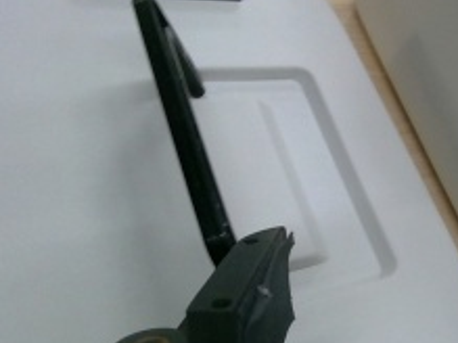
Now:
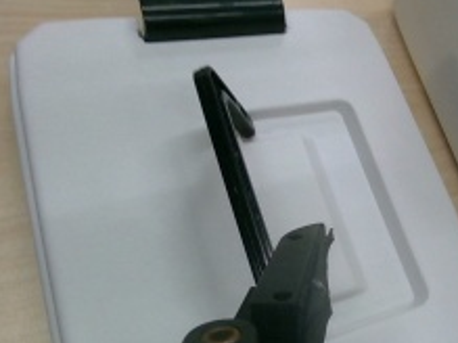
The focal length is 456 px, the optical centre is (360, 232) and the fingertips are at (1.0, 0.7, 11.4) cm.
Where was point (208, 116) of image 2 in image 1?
[153, 58]
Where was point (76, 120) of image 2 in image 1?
out of view
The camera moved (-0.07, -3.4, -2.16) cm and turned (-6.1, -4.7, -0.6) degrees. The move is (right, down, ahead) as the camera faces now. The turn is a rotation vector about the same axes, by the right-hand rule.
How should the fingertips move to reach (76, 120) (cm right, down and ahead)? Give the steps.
In image 1: out of view, so can't triangulate
Estimated depth ≈ 18.4 cm
Right of the camera ≈ -11.6 cm
Down from the camera ≈ -4.6 cm
Offset = (right, down, depth) - fingertips = (-11.6, -4.6, 18.4) - (1.0, 0.7, 11.4) = (-12.6, -5.3, 7.0) cm
Between the fingers? no
